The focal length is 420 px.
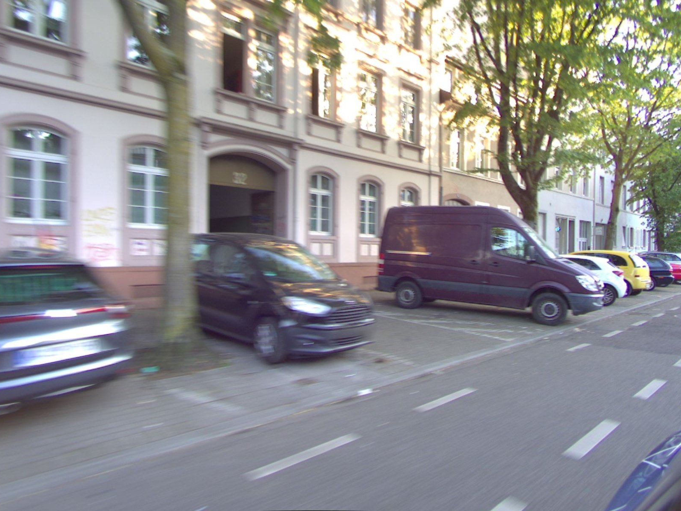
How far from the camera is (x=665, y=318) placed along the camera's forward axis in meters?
10.4

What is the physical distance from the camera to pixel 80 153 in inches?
339

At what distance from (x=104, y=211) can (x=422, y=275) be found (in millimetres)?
7593

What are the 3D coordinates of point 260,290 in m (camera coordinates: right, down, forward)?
(-1.09, 0.45, 5.70)

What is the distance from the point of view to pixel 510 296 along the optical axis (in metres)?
9.84

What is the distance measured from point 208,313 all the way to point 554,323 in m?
7.25

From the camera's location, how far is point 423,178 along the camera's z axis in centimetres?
1680

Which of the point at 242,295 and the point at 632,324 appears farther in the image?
the point at 632,324

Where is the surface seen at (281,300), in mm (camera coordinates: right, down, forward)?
(-762, 566, 5440)

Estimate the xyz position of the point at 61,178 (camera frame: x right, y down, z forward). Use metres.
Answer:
(-5.85, -1.56, 8.53)

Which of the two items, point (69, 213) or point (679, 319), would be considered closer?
point (69, 213)

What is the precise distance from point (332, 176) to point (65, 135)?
7510 millimetres

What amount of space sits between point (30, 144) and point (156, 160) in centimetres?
260

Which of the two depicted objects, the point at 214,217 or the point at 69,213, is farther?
the point at 214,217

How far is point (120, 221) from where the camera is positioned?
918 cm

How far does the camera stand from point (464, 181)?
1885cm

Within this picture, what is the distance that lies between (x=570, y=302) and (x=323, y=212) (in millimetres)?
7601

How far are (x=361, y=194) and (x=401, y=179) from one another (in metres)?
2.02

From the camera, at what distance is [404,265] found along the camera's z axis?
36.4ft

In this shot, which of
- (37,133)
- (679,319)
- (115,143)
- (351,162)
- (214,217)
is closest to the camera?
(37,133)

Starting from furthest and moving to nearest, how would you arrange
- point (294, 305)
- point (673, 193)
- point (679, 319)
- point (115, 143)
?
point (673, 193) → point (679, 319) → point (115, 143) → point (294, 305)

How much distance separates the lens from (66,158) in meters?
8.55

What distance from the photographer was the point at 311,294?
17.8 feet
